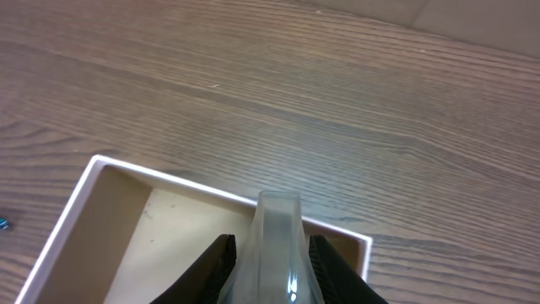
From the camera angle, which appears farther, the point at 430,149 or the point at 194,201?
the point at 430,149

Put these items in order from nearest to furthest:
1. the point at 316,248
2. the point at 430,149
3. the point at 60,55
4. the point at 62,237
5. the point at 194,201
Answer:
the point at 316,248 < the point at 62,237 < the point at 194,201 < the point at 430,149 < the point at 60,55

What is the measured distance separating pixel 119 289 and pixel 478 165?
37.8cm

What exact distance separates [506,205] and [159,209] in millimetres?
349

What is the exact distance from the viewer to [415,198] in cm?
27.7

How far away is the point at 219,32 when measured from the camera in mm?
337

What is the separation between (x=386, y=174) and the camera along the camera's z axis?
285 mm

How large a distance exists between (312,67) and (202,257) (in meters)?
0.290

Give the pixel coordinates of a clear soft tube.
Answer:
(278,223)

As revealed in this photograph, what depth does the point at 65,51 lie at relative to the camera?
0.322 meters

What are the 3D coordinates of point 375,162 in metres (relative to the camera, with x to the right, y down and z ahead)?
(0.114, 0.012, 0.289)

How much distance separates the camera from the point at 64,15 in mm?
339

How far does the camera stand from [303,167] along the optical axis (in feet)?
0.935

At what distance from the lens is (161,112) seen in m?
0.301

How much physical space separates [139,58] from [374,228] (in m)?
0.320

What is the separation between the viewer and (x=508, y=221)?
272mm

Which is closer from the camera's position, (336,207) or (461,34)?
(336,207)

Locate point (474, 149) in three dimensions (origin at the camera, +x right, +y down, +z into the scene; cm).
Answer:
(22.6, -0.1, 29.6)
